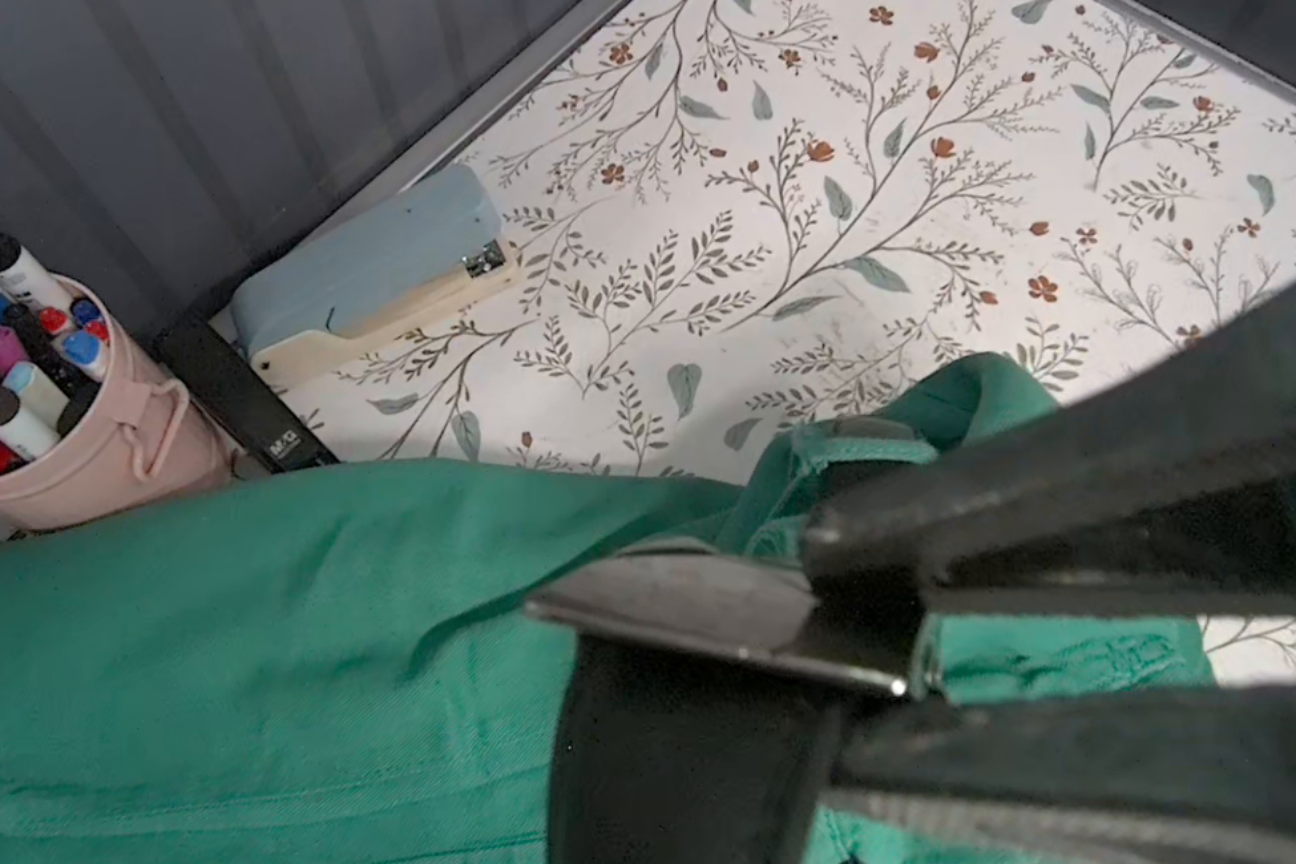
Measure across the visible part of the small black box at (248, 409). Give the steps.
Physical span: about 9.7 cm
Endpoints: (171, 327), (304, 468)
Span in the image = sqrt((304 - 171)^2 + (468 - 327)^2) = 194 px
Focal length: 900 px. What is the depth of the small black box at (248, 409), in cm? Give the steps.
Distance from the camera = focal length * physical span / span in the image = 900 * 9.7 / 194 = 45.0 cm
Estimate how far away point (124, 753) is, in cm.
39.9
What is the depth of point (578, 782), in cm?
9.3
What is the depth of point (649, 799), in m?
0.086
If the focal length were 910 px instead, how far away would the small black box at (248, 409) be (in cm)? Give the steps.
Distance from the camera = focal length * physical span / span in the image = 910 * 9.7 / 194 = 45.5 cm
